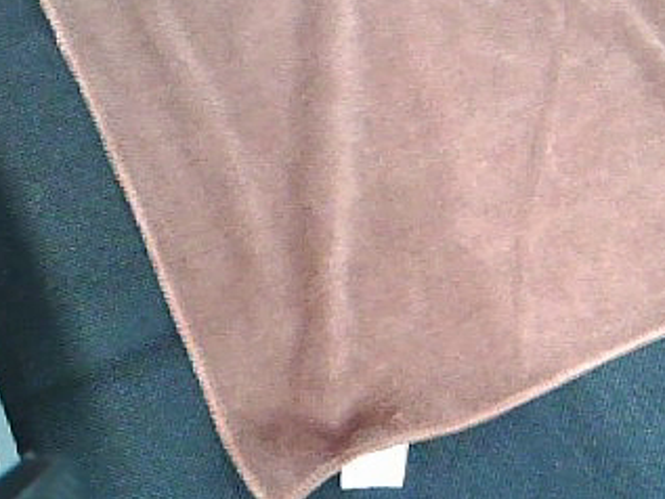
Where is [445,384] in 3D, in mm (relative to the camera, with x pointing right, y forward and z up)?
(53, 478, -63)

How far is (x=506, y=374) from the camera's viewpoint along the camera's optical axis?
0.48 m

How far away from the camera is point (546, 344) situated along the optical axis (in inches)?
19.05

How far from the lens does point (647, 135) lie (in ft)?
1.68

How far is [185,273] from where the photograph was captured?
1.591ft

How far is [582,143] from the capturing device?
0.51 m

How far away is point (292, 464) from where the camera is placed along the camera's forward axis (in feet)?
1.50

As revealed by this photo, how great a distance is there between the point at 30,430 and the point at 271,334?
4.49 inches

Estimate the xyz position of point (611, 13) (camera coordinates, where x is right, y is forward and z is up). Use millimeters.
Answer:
(143, 526, 121)

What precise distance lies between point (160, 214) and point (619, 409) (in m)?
0.23

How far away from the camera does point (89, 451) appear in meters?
0.47

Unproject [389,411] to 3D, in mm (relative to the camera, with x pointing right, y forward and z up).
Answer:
(26, 469, -74)

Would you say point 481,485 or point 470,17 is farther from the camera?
point 470,17

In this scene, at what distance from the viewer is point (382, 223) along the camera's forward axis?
0.49 meters

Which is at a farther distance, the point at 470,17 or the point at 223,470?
the point at 470,17

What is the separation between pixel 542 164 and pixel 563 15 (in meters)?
0.08

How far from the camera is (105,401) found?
47.1 cm

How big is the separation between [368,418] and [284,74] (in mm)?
173

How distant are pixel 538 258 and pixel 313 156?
0.391 feet

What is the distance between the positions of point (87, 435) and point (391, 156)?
19.2 cm
